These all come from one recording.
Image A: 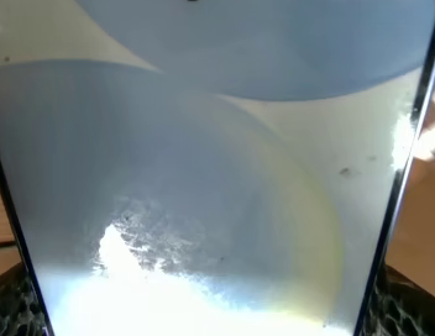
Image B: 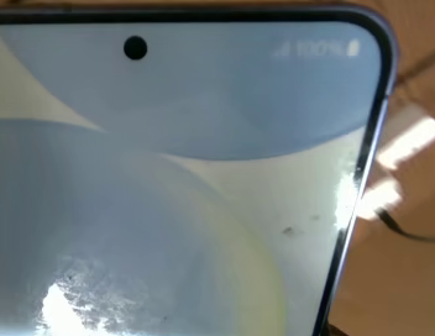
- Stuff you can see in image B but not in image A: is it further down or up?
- up
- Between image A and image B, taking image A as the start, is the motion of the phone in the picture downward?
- yes
